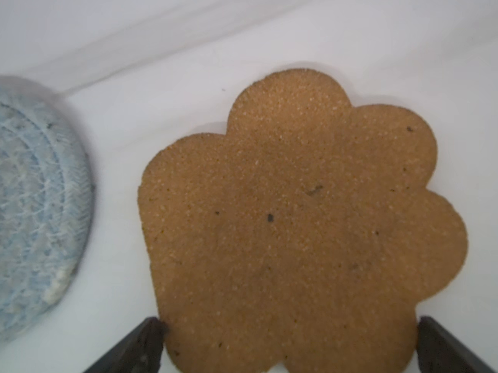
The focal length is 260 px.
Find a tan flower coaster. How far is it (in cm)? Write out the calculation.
Position in the image: (298, 227)
Edge pixels: (150, 268), (452, 205)
Apparent size = sqrt((452 - 150)**2 + (268 - 205)**2) = 309 px
Real size ~ 11.5 cm
Distance from the camera = focal length * real size / apparent size = 260 * 11.5 / 309 = 9.7 cm
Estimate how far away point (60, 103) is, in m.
0.109
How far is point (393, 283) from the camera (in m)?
0.094
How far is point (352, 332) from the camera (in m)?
0.093
